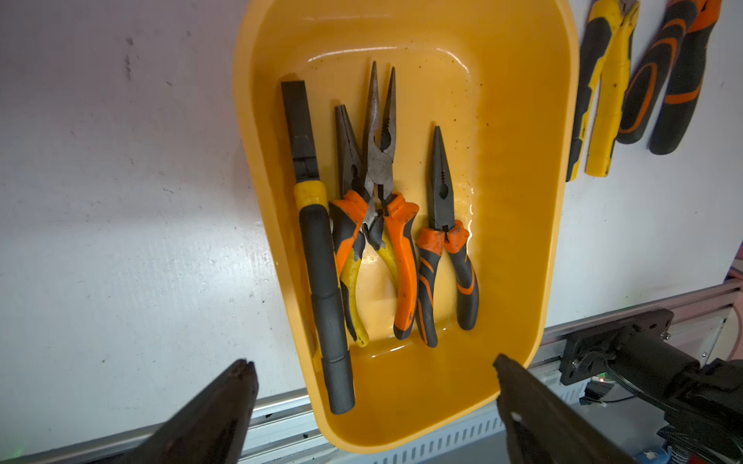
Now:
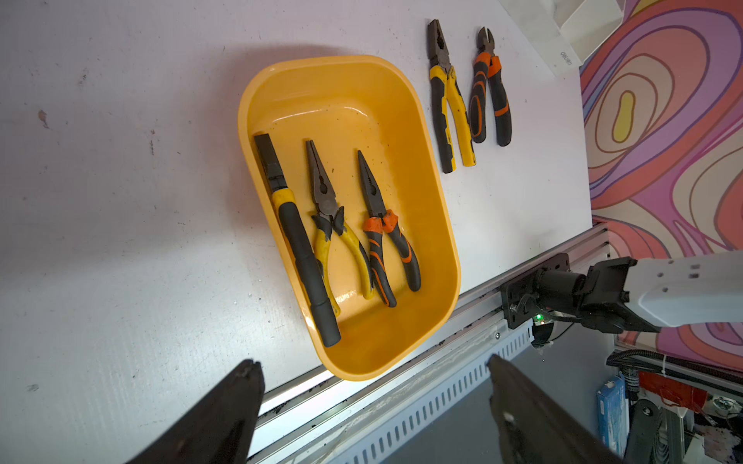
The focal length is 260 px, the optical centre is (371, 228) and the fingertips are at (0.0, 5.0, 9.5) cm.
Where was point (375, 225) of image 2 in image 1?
[435, 243]
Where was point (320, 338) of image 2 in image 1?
[325, 402]
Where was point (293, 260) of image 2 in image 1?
[308, 290]
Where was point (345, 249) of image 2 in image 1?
[381, 263]
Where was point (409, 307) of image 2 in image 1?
[450, 347]
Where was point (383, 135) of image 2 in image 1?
[484, 107]
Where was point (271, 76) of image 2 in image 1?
out of view
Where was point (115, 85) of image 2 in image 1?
out of view
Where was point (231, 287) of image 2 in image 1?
[227, 282]
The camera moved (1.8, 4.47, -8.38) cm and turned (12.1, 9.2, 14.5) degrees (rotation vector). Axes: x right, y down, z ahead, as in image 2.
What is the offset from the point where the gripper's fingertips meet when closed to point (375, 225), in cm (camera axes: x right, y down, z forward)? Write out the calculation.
Match in image 1: (435, 243)
Lens distortion: small
Without the rotation = (435, 243) rotated by (-12.1, -9.2, -14.5) degrees = (402, 286)
Disparity in y = 286 − 225 = 61 px
Pixels from centre = 286 − 228 = 58 px
Depth = (focal length × move down − pixels from centre × move ahead) ÷ disparity = (260 × 4.47 − 58 × (-8.38)) ÷ 61 = (1162.2 − (-486.04)) ÷ 61 = 1648.24 ÷ 61 = 27.0 cm
Right of the camera = (x − centre x) × depth ÷ focal length = (375 − 371) × 27.0 ÷ 260 = 0.4 cm
Down from the camera = (y − centre y) × depth ÷ focal length = (225 − 228) × 27.0 ÷ 260 = -0.3 cm
From the fingertips = (right, down, depth) − fingertips = (0.4, -0.3, 27.0) − (0.0, 5.0, 9.5) = (0.4, -5.3, 17.5) cm
Between the fingers? no
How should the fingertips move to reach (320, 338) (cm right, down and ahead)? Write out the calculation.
Match in image 1: (325, 402)
Lens distortion: small
Without the rotation = (325, 402) rotated by (-12.1, -9.2, -14.5) degrees = (331, 518)
Disparity in y = 518 − 338 = 180 px
Pixels from centre = 518 − 228 = 290 px
Depth = (focal length × move down − pixels from centre × move ahead) ÷ disparity = (260 × 4.47 − 290 × (-8.38)) ÷ 180 = (1162.2 − (-2430.2)) ÷ 180 = 3592.4 ÷ 180 = 20.0 cm
Right of the camera ≈ -3.9 cm
Down from the camera ≈ 7.9 cm
From the fingertips = (right, down, depth) − fingertips = (-3.9, 7.9, 20.0) − (0.0, 5.0, 9.5) = (-3.9, 2.9, 10.5) cm
Between the fingers? no
